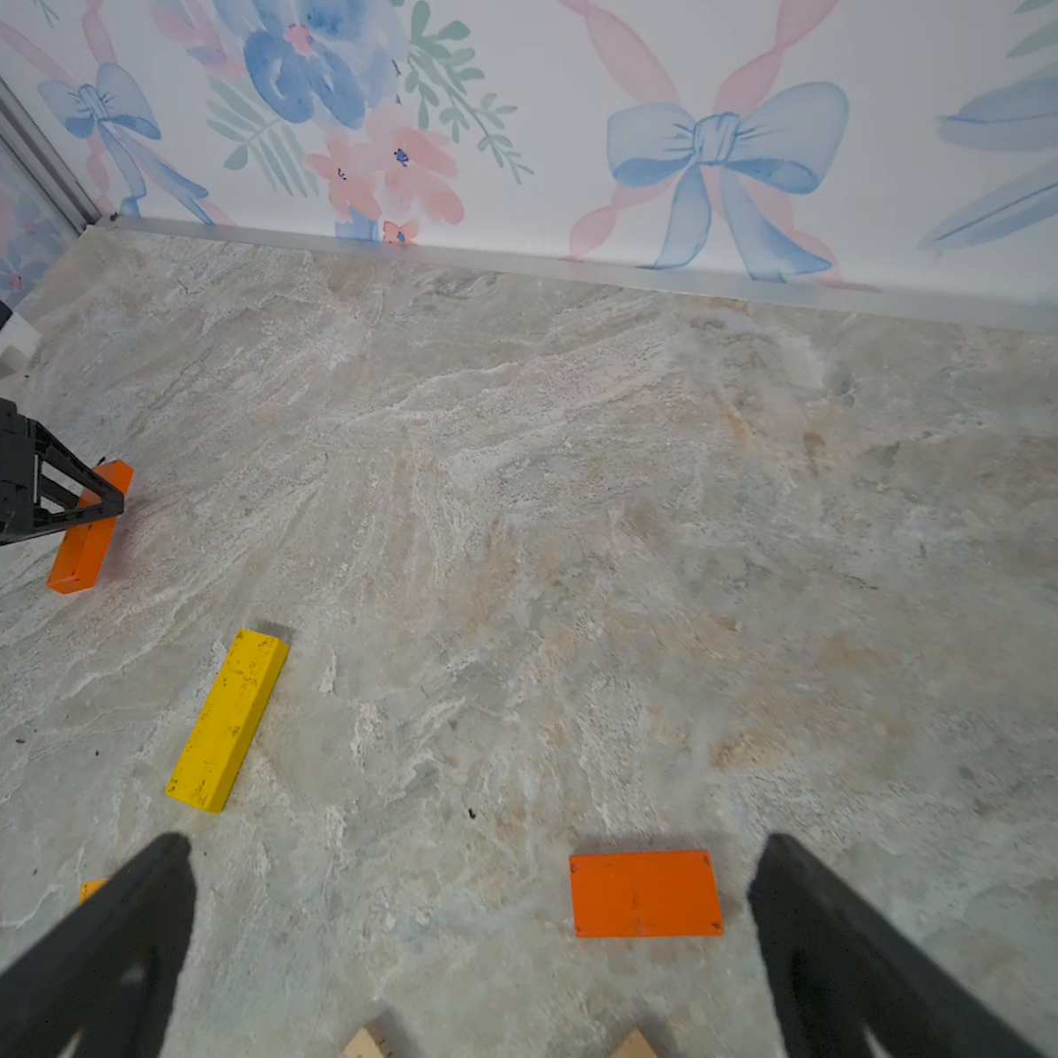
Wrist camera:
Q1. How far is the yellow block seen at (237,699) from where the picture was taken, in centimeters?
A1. The yellow block seen at (237,699) sits about 33.4 cm away.

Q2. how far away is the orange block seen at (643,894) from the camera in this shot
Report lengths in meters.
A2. Somewhere near 0.253 m.

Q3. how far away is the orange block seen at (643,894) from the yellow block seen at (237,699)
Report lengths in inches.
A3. 9.0 in

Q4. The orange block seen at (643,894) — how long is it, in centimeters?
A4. Somewhere around 6.0 cm.

